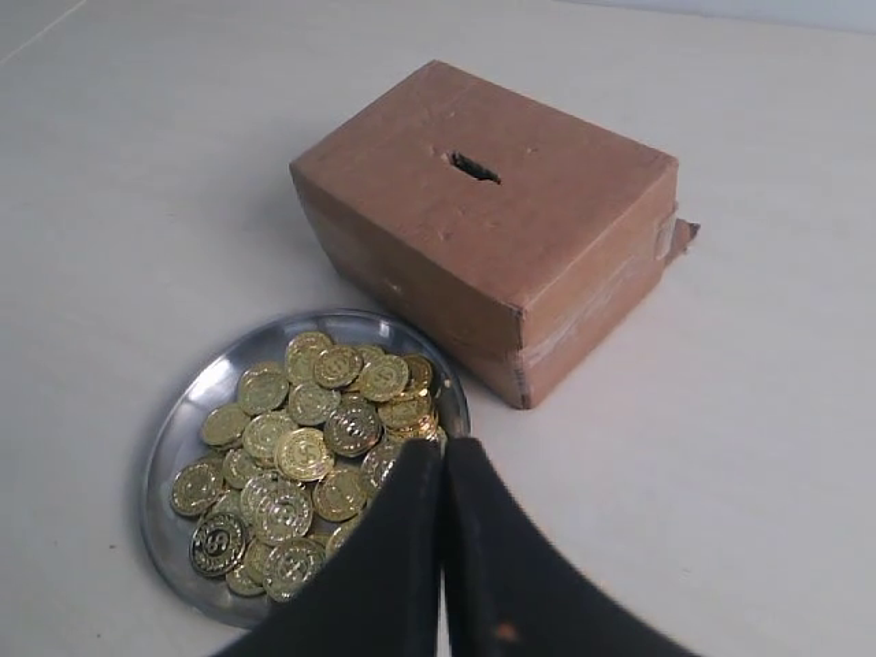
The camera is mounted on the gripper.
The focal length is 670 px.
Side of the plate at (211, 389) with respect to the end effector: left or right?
Left.
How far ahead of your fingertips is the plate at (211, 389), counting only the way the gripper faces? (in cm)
30.6 cm.
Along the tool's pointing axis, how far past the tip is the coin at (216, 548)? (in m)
0.211 m.
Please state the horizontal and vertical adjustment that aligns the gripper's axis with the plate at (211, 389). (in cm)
Left 14.8 cm and down 14.0 cm.
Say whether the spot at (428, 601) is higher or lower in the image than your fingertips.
Lower.
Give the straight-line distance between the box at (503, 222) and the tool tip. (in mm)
252 mm.
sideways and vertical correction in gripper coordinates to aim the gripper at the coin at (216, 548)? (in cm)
Left 12.2 cm and down 19.0 cm.
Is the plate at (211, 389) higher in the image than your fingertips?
Yes.
